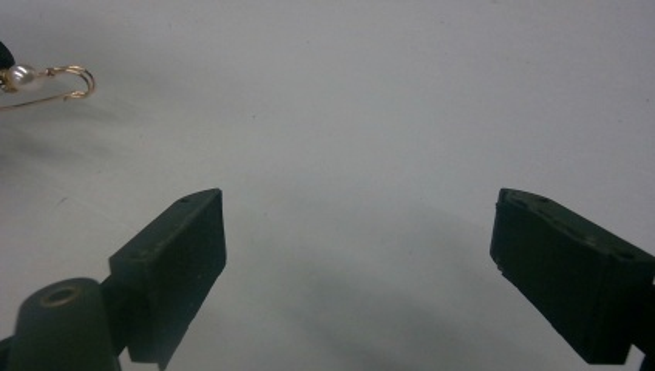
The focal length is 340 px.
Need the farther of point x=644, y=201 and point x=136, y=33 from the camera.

point x=136, y=33

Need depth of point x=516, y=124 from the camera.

17.5 centimeters

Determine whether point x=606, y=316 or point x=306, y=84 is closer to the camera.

point x=606, y=316

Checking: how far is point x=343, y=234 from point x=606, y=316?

8.9 centimeters

